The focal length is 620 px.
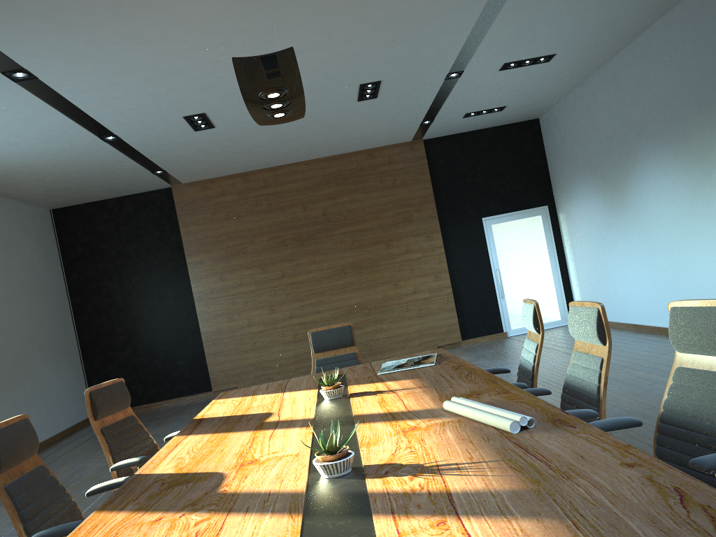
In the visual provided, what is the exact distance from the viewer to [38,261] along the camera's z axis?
9.85 meters

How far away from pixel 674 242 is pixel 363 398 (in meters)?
5.77

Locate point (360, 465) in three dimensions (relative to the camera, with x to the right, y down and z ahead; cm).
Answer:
(1, 59, 219)

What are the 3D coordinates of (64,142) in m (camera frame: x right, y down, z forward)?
(-3.43, -1.80, 7.25)

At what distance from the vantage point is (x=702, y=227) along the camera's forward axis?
22.8 feet

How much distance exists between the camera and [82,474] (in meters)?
6.64

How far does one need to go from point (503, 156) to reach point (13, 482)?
32.1 ft

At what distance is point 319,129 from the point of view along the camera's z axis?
8844 millimetres

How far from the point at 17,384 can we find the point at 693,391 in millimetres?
8593

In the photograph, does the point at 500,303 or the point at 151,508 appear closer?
the point at 151,508

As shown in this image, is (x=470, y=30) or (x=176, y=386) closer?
(x=470, y=30)

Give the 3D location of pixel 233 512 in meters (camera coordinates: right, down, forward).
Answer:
(-0.39, 0.67, 1.94)

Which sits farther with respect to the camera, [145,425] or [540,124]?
[540,124]

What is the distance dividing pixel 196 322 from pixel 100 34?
256 inches

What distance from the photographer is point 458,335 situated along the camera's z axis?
35.7ft

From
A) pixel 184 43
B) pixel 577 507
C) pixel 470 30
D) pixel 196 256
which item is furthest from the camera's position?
pixel 196 256

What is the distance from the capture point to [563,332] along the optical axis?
10242 millimetres

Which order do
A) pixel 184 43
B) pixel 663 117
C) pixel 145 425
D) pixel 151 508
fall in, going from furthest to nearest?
pixel 145 425, pixel 663 117, pixel 184 43, pixel 151 508

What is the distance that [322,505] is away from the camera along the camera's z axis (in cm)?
185

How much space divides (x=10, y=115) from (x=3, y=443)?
453 cm

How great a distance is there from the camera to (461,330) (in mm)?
10981

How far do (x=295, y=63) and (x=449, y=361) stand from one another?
2126mm

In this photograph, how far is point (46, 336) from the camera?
31.5ft
